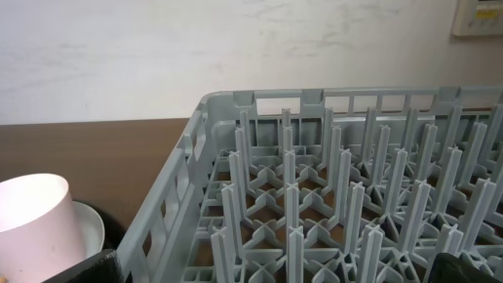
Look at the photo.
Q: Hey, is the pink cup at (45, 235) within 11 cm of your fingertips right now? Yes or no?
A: No.
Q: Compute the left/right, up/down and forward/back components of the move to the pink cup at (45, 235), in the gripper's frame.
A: 17.9 cm to the left; 9.2 cm down; 12.4 cm forward.
